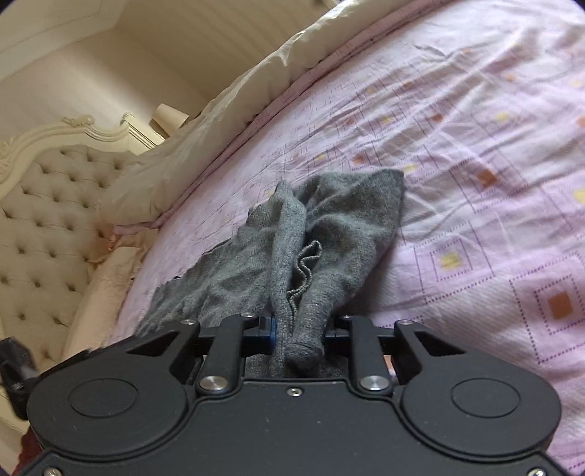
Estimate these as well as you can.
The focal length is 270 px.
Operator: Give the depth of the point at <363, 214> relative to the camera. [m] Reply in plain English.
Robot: Estimated at 0.154 m.
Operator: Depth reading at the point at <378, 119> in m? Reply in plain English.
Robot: Estimated at 0.239 m.
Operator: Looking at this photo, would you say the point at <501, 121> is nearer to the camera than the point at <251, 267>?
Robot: Yes
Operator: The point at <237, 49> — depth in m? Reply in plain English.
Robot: The depth is 1.761 m.
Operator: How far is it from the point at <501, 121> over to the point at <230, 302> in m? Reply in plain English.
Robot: About 0.229 m apart.
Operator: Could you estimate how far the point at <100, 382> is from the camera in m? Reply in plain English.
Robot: Somewhere near 0.047 m.
